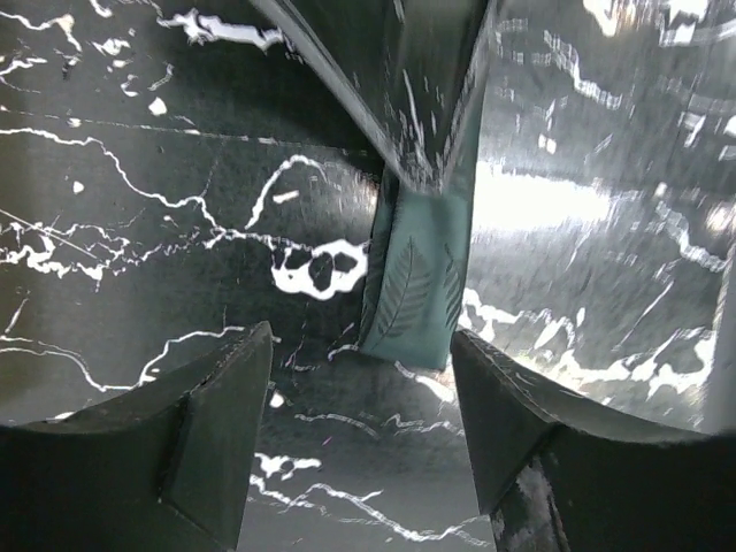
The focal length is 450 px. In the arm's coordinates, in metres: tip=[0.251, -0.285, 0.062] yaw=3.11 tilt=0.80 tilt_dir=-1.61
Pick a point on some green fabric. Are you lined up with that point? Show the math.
Green fabric: at (420, 238)
Where the gripper would land if lowered vertically: (363, 319)
Offset right in the picture ≈ 0.021 m
Offset up in the picture ≈ 0.034 m
Picture right, in the arm's axes = (cos(yaw), sin(yaw)) = (cos(3.11), sin(3.11)) = (-1.000, 0.032)
Picture up, in the arm's axes = (-sin(yaw), cos(yaw)) = (-0.032, -1.000)
Move = offset right × picture right + offset up × picture up = 0.021 × (-1.000, 0.032) + 0.034 × (-0.032, -1.000) = (-0.022, -0.033) m
Target = tip + move = (0.251, -0.285) + (-0.022, -0.033) = (0.229, -0.318) m
Distance to move = √((-0.022)² + (-0.033)²) = 0.040 m
Lined up (within 0.02 m)? 0.040 ≥ 0.02, so no
